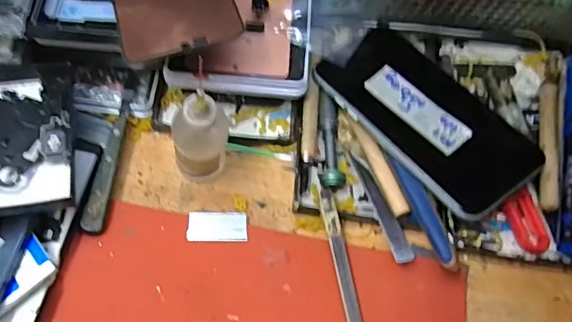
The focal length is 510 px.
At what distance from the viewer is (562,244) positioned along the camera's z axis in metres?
0.35

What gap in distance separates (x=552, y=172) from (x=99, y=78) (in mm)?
318

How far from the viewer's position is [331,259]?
332 millimetres

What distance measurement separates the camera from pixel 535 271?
360mm

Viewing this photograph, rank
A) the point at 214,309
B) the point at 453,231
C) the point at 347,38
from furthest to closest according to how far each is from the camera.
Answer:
the point at 347,38 → the point at 453,231 → the point at 214,309

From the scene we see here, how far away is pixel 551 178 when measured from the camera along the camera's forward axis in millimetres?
364

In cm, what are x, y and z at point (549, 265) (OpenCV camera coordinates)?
(16.7, 6.7, 36.4)

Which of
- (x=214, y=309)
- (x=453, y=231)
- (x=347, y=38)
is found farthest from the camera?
(x=347, y=38)

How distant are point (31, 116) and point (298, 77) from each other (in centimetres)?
18.1

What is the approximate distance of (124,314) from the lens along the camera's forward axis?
0.998ft

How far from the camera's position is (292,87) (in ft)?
1.14

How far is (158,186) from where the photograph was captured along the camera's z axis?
0.35m

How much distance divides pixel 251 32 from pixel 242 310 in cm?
18.7

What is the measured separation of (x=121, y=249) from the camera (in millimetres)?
321

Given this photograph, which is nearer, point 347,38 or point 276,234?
point 276,234

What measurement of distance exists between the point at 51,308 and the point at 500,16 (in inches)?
14.89

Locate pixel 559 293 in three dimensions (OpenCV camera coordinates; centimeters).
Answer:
(16.8, 8.3, 35.4)

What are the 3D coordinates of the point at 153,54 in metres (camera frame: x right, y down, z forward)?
(-0.078, -0.062, 0.285)

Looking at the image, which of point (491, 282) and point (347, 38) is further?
point (347, 38)

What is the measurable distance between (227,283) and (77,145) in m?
0.14

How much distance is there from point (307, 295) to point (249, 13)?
19.7cm

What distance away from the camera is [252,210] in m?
0.35
